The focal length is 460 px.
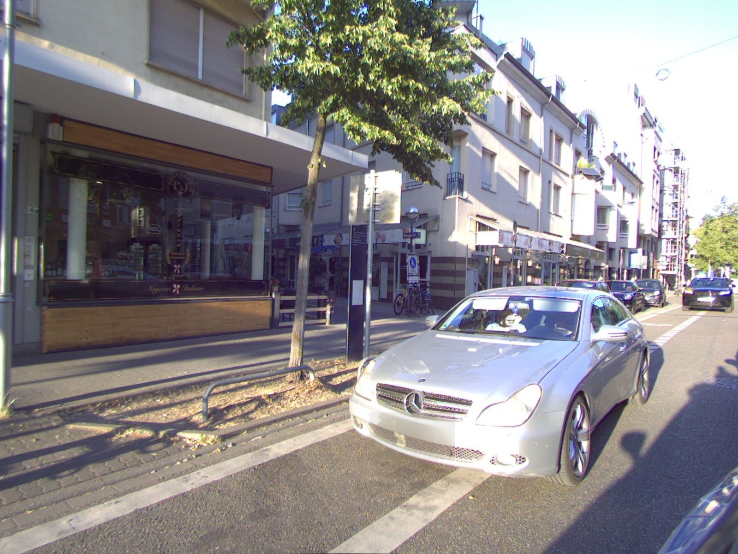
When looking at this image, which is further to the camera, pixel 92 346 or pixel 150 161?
pixel 150 161

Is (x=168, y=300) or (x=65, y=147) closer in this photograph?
(x=65, y=147)

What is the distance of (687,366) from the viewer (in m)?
7.79

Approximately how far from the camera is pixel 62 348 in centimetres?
709

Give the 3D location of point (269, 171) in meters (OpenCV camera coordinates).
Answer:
(-2.27, -2.31, 10.32)

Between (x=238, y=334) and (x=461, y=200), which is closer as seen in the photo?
(x=238, y=334)

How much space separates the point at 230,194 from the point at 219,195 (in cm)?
28

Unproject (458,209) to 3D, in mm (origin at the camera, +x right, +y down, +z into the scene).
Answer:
(3355, -2467, 17471)

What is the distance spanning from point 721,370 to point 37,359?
1044cm

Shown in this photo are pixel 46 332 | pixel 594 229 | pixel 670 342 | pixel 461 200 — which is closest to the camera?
pixel 46 332

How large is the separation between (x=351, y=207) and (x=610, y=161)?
3471cm

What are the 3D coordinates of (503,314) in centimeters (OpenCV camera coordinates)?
(161, 43, 557)

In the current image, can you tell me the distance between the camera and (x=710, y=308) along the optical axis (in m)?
23.2

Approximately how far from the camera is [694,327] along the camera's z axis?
46.1ft

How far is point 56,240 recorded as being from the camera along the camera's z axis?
1562 cm

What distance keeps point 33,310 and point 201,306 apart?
2846mm

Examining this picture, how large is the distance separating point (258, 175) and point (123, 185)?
2786 millimetres

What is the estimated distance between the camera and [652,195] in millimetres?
46080

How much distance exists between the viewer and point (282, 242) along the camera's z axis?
26942 mm

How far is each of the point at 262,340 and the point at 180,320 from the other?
1.62m

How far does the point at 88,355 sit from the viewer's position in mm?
6945

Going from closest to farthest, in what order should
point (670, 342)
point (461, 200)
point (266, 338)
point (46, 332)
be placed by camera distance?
point (46, 332) < point (266, 338) < point (670, 342) < point (461, 200)

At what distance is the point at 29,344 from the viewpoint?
6.86 m
